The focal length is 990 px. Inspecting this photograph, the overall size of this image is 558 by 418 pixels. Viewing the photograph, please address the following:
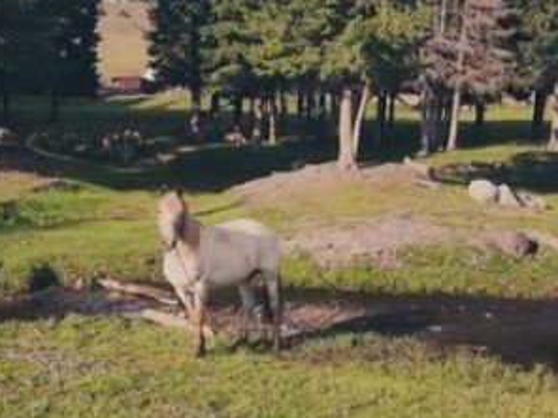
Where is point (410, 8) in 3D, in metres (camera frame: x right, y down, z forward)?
(6.88, -10.64, 54.03)

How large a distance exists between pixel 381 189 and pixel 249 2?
29.4 meters

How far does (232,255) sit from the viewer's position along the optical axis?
21.3 meters

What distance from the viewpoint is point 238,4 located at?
67623 mm

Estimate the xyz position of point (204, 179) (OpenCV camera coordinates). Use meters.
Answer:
(-4.74, -1.85, 62.60)

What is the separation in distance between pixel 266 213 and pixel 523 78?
3703 centimetres

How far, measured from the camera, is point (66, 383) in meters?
17.7

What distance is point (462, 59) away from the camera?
72.4 metres

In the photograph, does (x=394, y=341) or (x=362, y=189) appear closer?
(x=394, y=341)

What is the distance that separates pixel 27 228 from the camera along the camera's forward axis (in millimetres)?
40355

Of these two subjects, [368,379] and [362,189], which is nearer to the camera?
[368,379]

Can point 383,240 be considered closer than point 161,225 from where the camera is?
No

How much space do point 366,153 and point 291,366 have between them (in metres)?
59.1

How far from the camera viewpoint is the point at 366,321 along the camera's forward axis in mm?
27412

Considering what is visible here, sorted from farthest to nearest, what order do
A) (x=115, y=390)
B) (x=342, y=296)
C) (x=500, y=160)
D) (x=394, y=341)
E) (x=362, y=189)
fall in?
(x=500, y=160), (x=362, y=189), (x=342, y=296), (x=394, y=341), (x=115, y=390)

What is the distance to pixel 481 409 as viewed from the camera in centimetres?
1738

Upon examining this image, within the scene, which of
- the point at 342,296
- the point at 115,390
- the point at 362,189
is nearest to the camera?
the point at 115,390

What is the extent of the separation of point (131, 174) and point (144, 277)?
28.4 meters

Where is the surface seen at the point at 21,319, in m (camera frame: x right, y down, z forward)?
(-7.17, 3.07, 26.90)

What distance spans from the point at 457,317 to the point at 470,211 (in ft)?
46.3

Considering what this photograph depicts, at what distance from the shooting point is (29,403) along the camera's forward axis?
16239mm

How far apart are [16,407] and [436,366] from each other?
9.59m

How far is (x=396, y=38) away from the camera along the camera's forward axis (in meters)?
51.0
